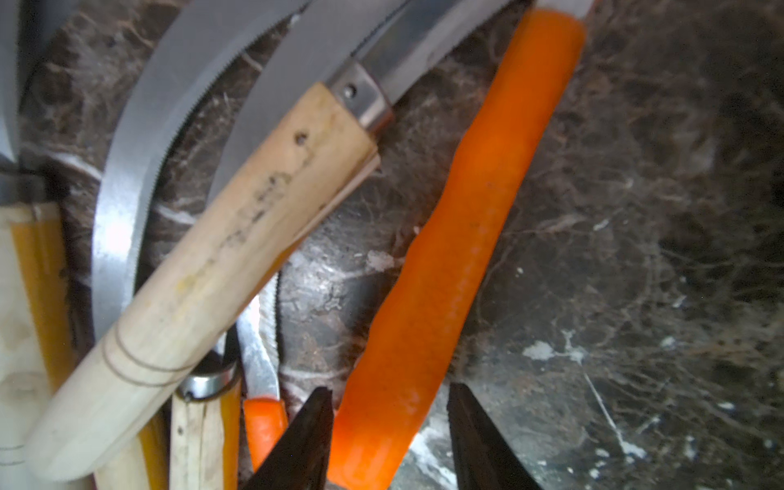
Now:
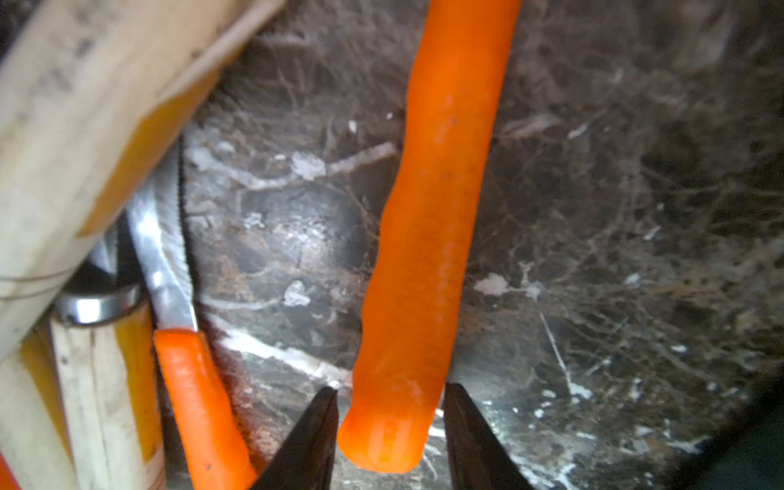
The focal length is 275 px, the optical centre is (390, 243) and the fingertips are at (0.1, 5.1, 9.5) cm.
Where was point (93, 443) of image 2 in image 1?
out of view
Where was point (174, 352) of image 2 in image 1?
[261, 420]
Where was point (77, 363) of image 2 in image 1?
[190, 433]
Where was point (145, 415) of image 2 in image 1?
[230, 480]
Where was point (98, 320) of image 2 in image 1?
[209, 395]
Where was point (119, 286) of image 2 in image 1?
[224, 364]
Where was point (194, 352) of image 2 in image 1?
[277, 419]
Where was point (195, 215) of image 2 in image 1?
[286, 301]
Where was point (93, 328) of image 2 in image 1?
[206, 402]
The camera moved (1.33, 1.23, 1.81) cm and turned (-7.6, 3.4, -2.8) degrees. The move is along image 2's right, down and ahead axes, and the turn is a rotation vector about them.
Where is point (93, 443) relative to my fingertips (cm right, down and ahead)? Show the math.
Match in image 1: out of view, so can't triangulate
Depth by eye: about 9.2 cm
Right of the camera: about -10.0 cm
Down from the camera: about 6.2 cm
From the fingertips = (right, down, depth) - fingertips = (-10.0, 6.2, 9.2) - (0.1, 5.1, 9.5) = (-10.1, 1.1, -0.3) cm
Between the fingers? no
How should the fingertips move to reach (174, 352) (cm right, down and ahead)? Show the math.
Match in image 1: (261, 420)
Lens distortion: small
With the camera's turn undone = (261, 420) rotated by (7.6, -3.4, 2.8) degrees = (243, 370)
Parallax in x = 243 - 174 = 69 px
Pixels from centre = 243 - 390 = -147 px
Depth = (focal length * move right - pixels from centre * move ahead) / parallax = (275 * 1.33 - (-147) * 1.81) / 69 = (365.75 - (-266.07)) / 69 = 631.82 / 69 = 9.2 cm
Right of the camera: about -7.2 cm
Down from the camera: about 3.4 cm
From the fingertips = (right, down, depth) - fingertips = (-7.2, 3.4, 9.2) - (0.1, 5.1, 9.5) = (-7.3, -1.7, -0.3) cm
Between the fingers? no
